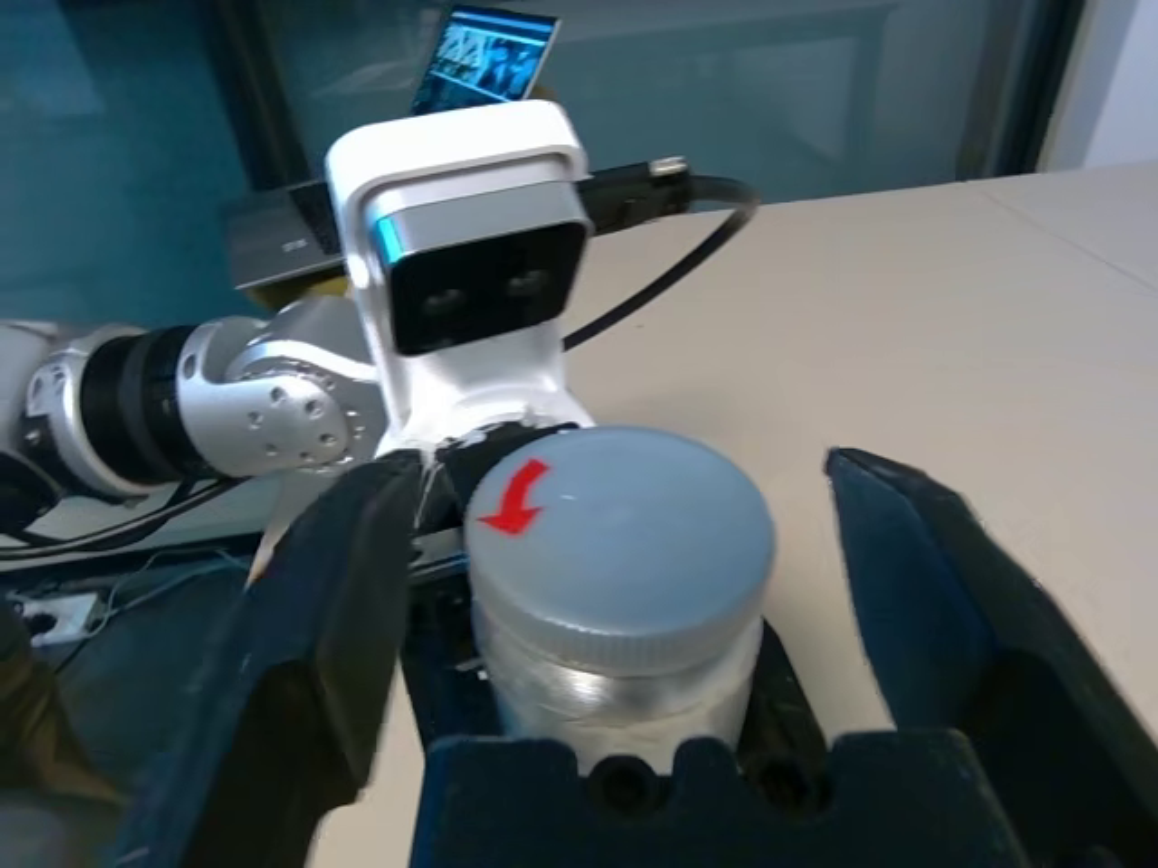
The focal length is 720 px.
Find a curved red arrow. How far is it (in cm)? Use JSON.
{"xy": [512, 519], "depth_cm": 12.8}
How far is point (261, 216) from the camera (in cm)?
81.4
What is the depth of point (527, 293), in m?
0.174
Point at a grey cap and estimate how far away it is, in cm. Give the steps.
Position in the image: (625, 559)
Edge pixels: (467, 551), (773, 551)
Size in the image = 773 - 467 = 306 px
Real size ≈ 5.2 cm
Distance from the camera = focal length · real size / size in the image = 720 · 5.2 / 306 = 12.2 cm
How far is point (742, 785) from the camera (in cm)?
5.9
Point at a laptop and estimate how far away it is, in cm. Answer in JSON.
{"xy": [489, 55], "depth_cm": 80.0}
